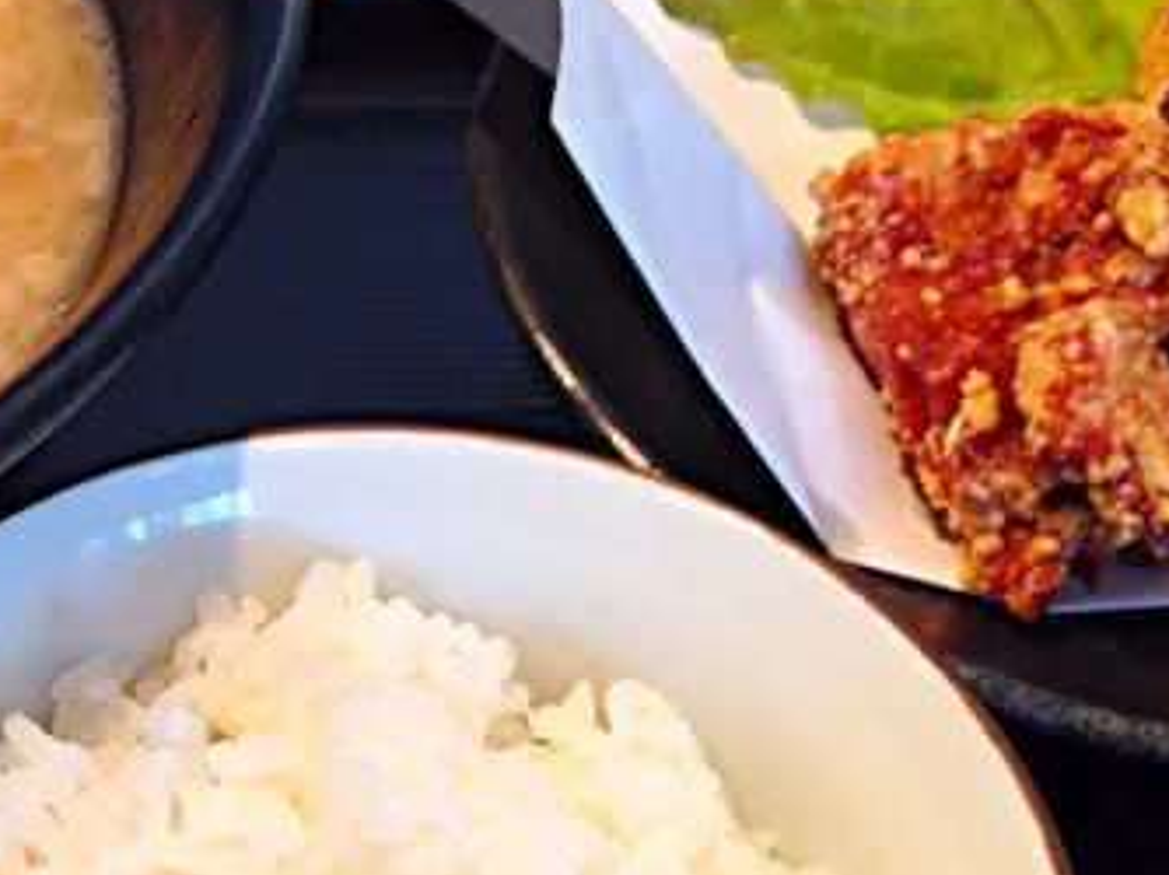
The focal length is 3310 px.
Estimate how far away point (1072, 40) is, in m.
0.42
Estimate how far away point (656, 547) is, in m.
0.31
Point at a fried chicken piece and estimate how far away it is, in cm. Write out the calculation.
Position in the image: (1037, 334)
Endpoints: (974, 120), (1104, 558)
Size in the image = sqrt((1104 - 974)**2 + (558 - 120)**2) = 457 px
Physical size ~ 5.0 cm
Depth = focal length * physical size / size in the image = 3310 * 5.0 / 457 = 36.2 cm
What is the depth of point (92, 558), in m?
0.32
